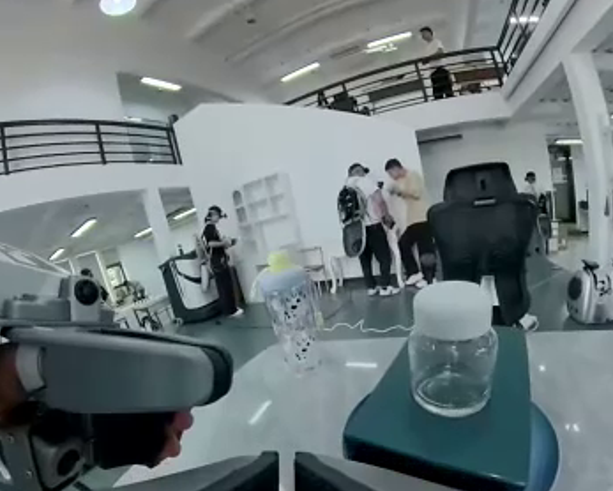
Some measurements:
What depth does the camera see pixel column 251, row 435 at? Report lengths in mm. 327 millimetres.
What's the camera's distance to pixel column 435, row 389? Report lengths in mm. 190 millimetres.
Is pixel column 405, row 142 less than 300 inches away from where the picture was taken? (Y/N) Y.
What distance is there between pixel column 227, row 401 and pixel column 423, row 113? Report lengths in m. 5.370 metres.
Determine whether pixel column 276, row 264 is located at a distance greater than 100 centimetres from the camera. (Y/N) N.
